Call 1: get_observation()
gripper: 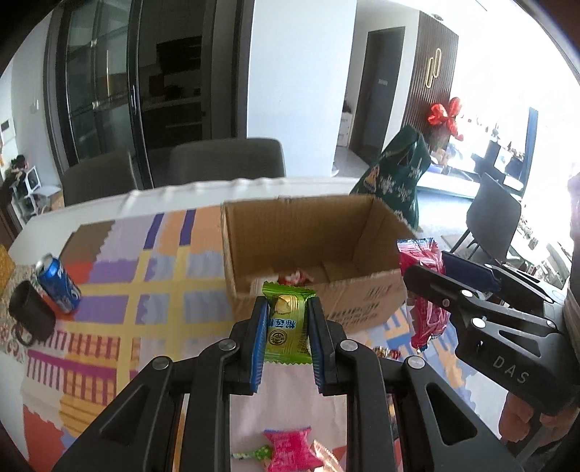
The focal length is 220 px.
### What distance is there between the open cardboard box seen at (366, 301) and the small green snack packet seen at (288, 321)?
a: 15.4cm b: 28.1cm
a

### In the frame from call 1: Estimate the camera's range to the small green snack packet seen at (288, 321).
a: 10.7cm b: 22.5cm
a

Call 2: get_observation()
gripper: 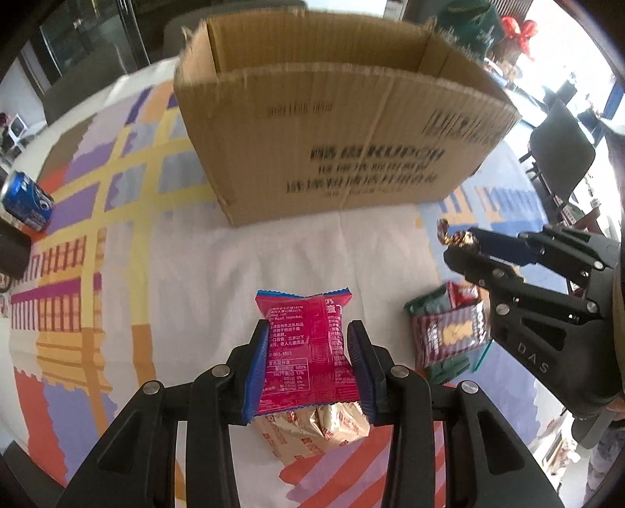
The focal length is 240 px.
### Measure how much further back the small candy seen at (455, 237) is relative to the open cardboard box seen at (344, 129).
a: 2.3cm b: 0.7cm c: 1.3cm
a

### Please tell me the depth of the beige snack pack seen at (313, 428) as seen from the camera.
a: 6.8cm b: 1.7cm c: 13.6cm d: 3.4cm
c

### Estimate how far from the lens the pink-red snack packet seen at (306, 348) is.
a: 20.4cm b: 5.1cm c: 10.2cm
c

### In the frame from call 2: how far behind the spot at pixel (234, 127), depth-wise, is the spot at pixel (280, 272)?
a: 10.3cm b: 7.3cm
a

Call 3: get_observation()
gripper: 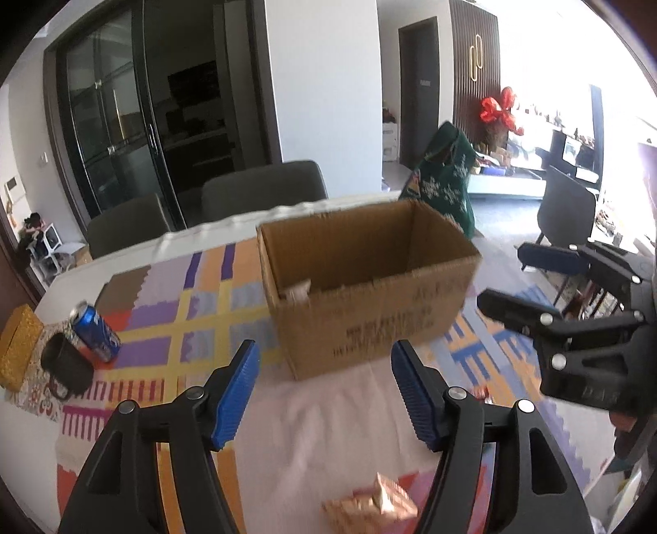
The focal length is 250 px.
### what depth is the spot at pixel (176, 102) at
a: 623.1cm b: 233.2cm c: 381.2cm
b

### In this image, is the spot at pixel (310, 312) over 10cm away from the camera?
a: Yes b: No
a

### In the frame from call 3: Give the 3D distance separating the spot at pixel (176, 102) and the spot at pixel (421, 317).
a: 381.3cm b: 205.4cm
a

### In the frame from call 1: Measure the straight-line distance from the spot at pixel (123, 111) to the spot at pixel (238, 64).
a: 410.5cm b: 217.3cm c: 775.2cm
b

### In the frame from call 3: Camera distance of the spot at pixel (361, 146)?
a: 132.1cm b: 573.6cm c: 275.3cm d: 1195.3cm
a

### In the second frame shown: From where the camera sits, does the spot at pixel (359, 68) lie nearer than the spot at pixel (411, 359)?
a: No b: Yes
b

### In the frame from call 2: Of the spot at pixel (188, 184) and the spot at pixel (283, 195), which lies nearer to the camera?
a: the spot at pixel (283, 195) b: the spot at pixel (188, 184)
a

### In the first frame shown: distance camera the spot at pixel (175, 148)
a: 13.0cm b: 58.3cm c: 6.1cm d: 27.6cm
b

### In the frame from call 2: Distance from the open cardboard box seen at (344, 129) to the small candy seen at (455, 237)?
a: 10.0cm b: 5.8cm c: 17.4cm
a

